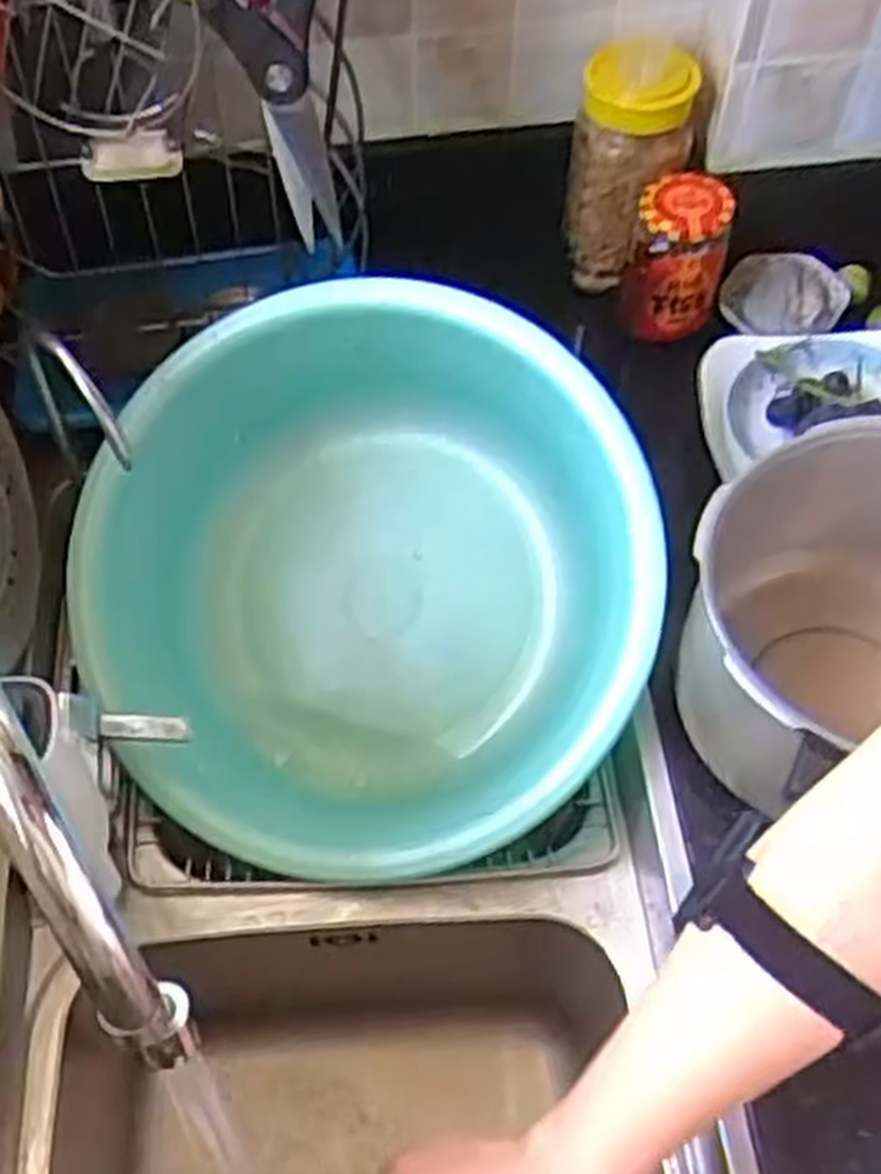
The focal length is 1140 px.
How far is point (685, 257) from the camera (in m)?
0.83
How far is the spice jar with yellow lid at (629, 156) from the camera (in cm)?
85.8
